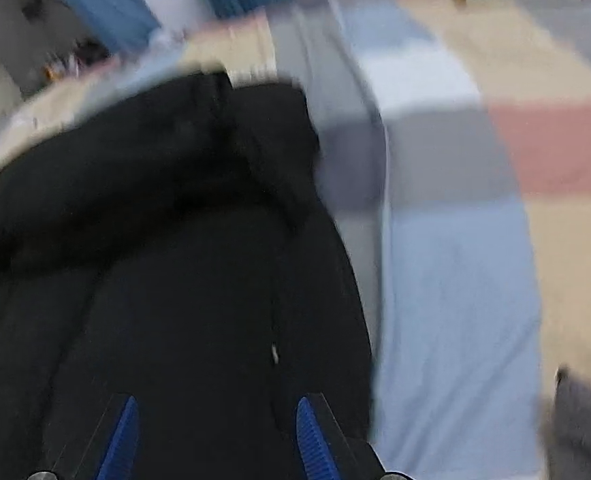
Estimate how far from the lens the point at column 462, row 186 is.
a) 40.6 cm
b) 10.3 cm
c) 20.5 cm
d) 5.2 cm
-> a
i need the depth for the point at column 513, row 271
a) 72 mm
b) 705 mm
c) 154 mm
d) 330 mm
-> d
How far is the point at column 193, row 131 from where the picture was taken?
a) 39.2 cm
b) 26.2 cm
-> a
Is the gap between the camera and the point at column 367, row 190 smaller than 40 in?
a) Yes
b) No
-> a
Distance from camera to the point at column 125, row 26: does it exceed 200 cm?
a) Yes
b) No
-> b
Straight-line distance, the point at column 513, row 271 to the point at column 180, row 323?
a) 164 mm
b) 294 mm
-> b
